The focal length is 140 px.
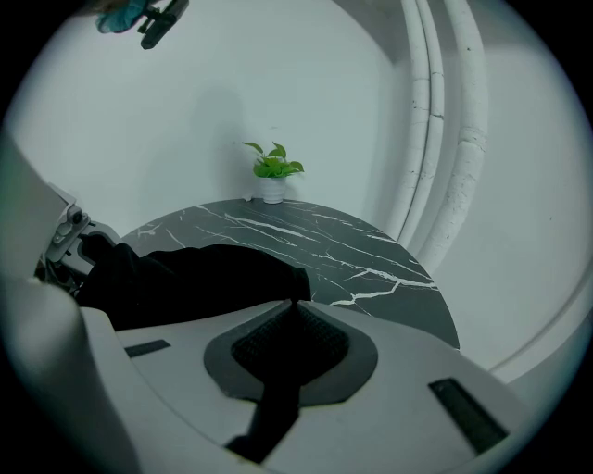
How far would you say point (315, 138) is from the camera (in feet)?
1.71

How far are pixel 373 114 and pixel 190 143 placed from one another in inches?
32.57

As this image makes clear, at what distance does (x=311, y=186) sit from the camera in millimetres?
624

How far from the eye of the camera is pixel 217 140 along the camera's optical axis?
1.401ft

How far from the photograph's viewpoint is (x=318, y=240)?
0.984 feet

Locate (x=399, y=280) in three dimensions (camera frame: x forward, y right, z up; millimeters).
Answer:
(196, 172, -74)

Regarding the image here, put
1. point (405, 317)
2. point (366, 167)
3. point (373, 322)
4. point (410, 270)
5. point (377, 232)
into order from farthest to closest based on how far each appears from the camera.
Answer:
1. point (366, 167)
2. point (377, 232)
3. point (410, 270)
4. point (405, 317)
5. point (373, 322)

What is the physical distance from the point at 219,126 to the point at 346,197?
0.66m

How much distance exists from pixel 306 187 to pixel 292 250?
1.435 ft

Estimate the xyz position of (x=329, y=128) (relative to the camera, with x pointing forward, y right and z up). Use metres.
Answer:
(0.509, 0.144, 0.464)

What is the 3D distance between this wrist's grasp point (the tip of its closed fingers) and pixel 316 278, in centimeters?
10.5

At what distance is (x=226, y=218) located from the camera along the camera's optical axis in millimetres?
388

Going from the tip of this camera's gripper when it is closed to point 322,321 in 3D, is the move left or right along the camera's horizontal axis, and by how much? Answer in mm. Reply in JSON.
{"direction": "right", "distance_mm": 23}

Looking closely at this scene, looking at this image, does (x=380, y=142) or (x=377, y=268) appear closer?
(x=377, y=268)

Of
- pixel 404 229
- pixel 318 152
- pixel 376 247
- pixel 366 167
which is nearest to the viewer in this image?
pixel 376 247

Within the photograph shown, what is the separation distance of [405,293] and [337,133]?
0.65 meters

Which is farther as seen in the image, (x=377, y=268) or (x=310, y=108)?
(x=310, y=108)

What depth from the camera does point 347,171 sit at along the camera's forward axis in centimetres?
63.1

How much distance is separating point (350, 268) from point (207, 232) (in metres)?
0.33

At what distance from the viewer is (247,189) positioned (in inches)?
21.87

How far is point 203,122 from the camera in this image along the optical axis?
1.235 ft

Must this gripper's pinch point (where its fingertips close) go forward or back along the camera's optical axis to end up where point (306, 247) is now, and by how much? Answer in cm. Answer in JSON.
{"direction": "forward", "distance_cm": 16.7}

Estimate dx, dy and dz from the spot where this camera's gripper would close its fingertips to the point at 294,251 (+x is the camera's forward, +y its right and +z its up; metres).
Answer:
(0.155, 0.004, 0.023)

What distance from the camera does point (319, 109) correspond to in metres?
0.46

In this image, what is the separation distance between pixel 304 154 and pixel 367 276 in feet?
1.76

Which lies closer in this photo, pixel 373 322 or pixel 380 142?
pixel 373 322

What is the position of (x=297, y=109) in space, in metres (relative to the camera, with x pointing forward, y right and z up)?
(0.445, 0.007, 0.500)
